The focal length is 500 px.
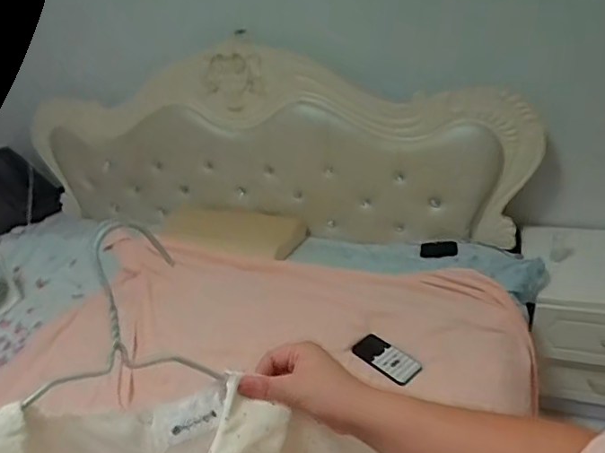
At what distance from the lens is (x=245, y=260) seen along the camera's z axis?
1.319 meters

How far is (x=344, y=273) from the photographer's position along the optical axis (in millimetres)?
1310

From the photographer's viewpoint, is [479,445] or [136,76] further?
[136,76]

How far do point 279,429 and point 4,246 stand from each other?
1.621m

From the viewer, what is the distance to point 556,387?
1365mm

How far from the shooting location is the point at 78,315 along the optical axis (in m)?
1.328

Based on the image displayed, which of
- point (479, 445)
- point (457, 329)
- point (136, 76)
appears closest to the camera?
point (479, 445)

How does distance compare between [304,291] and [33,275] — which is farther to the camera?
[33,275]

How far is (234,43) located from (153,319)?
796mm

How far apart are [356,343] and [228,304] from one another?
334 millimetres

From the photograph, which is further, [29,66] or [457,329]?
[29,66]

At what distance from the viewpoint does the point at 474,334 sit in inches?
45.10

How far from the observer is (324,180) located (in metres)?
1.500

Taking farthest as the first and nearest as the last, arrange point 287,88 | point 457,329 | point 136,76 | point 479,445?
point 136,76
point 287,88
point 457,329
point 479,445

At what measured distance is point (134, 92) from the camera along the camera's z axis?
1620mm

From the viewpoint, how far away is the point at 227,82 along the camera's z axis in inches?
58.65

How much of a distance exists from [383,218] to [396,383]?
52.9cm

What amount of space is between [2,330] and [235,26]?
3.377 feet

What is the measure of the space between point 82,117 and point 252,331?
0.992m

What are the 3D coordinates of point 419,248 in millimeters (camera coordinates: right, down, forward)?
(332, 61, 1433)

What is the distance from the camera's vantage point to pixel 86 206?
1.855 m

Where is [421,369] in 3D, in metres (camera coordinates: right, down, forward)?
(0.259, 0.311, 1.101)

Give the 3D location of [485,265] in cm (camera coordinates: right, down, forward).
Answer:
(46.2, 10.0, 127.9)
